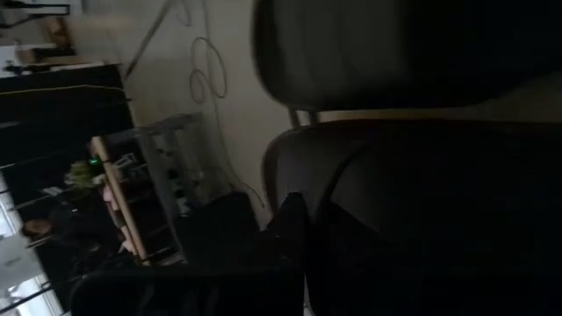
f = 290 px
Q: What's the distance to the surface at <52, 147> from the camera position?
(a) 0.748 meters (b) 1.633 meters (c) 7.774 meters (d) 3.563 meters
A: (d)
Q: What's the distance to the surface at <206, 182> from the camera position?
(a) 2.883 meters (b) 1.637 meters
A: (a)
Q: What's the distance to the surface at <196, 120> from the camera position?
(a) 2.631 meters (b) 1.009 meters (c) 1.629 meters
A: (a)
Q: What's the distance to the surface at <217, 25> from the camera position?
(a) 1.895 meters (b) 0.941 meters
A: (a)
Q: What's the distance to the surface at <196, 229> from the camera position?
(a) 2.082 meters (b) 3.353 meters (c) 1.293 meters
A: (a)
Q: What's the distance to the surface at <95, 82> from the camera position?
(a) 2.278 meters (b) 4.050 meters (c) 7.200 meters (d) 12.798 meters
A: (b)
